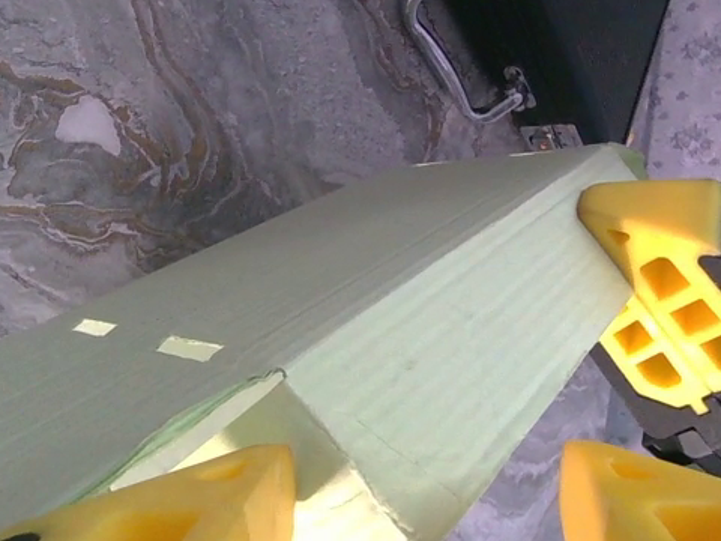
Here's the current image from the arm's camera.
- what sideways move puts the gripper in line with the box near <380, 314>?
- Left: 8 millimetres
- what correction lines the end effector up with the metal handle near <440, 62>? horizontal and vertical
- Right: 10 millimetres, then up: 25 millimetres
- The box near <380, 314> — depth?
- About 112 millimetres
